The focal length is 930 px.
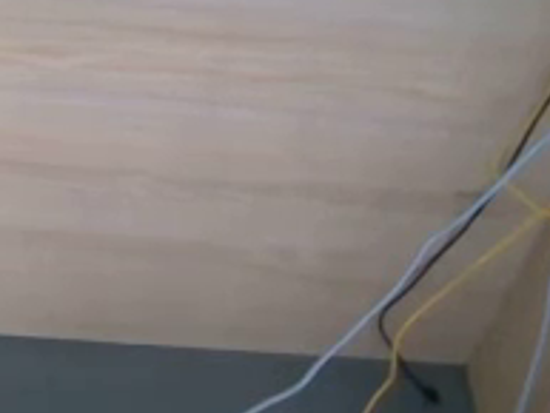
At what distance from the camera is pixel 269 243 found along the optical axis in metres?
1.19

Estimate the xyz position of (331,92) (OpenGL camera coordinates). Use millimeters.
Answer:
(59, 119, -1027)

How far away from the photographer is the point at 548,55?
1.02 meters

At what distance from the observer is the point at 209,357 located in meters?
1.33

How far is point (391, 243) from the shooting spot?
1209mm

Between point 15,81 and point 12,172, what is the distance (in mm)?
134

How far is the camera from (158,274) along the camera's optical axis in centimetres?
122.0

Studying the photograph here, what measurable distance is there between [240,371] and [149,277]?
8.03 inches

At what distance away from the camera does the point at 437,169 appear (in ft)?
3.68

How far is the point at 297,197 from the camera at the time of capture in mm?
1141

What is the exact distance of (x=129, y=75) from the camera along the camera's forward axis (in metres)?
0.99

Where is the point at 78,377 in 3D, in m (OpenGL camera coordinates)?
(-0.267, -0.236, -1.276)

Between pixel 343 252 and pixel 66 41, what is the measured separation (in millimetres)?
457

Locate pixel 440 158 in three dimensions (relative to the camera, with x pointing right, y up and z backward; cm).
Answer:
(18.4, 5.3, -111.1)

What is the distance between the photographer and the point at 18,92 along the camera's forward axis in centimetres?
98.9
